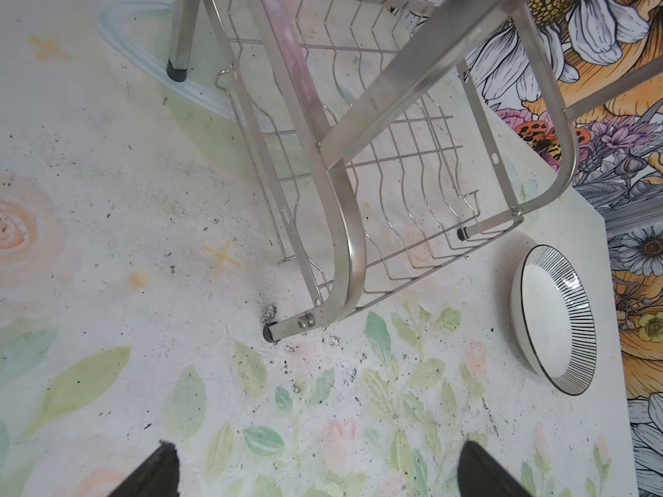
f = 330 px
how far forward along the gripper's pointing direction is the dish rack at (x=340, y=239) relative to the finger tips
roughly 8.4 cm

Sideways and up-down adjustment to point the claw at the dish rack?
right: 0.8 cm, up: 3.4 cm

